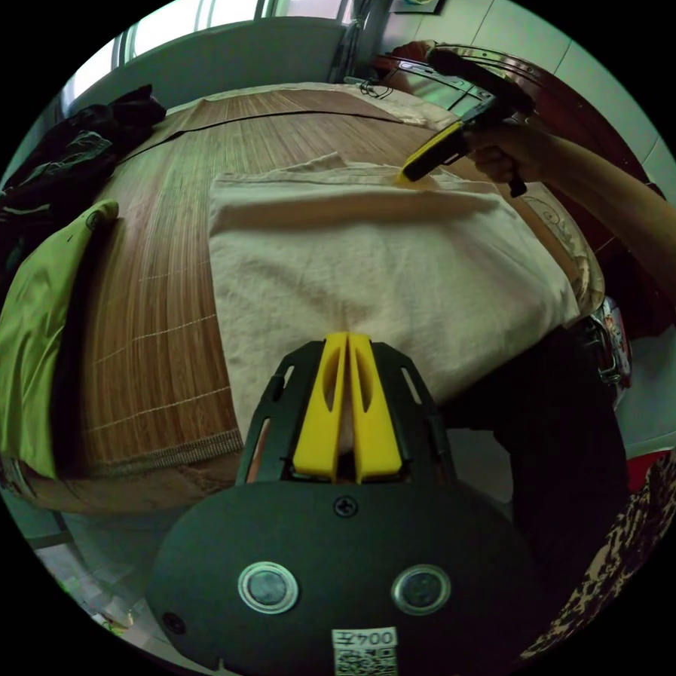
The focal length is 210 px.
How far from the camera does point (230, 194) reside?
399mm

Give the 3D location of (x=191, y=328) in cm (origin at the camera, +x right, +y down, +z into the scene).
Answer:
(-24.6, -1.7, 30.9)

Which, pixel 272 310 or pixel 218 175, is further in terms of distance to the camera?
pixel 218 175

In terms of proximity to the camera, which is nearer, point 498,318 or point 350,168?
point 498,318

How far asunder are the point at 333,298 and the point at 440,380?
0.23m

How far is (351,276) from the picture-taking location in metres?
0.38

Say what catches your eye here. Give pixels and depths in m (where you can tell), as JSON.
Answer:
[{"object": "mat", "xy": [162, 273], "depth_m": 0.330}, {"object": "folded garment", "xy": [33, 327]}, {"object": "t-shirt", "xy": [374, 258], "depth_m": 0.402}]

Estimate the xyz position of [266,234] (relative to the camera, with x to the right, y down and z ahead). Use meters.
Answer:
(-0.145, -0.208, 0.387)

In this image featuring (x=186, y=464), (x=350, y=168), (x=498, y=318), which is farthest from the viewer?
(x=350, y=168)

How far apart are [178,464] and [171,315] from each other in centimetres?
24.7

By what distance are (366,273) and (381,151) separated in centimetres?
66.3

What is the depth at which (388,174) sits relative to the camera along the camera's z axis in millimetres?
553

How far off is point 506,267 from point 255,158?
829 mm

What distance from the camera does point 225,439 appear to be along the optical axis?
0.26 m

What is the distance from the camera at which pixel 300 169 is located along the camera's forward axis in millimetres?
493

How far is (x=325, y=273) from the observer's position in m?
0.37

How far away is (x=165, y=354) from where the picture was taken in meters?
0.28

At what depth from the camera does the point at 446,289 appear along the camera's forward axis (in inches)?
15.67
